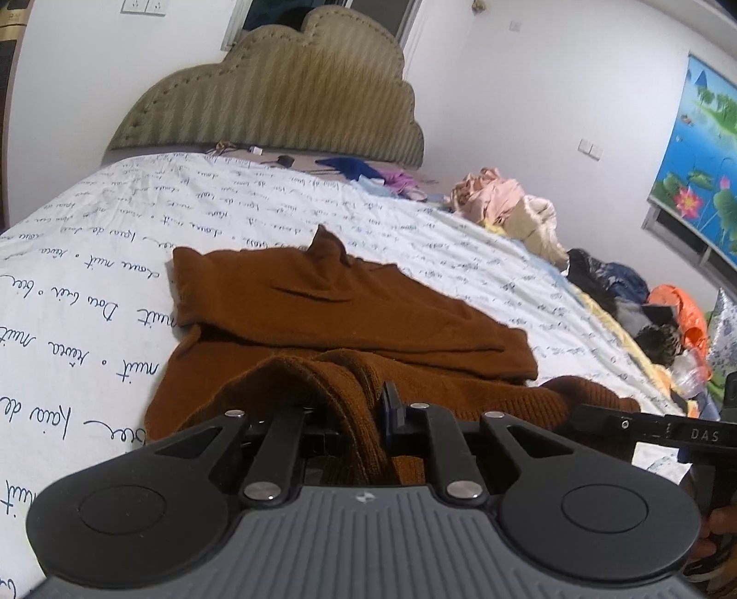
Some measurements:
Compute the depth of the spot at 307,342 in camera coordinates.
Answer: 32.3 centimeters
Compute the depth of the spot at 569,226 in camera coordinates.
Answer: 201.3 centimeters
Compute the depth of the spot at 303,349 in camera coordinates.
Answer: 32.2 centimeters
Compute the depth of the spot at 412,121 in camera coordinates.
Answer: 209.5 centimeters
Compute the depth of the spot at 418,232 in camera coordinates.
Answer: 74.6 centimeters
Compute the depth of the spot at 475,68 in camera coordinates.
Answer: 206.2 centimeters
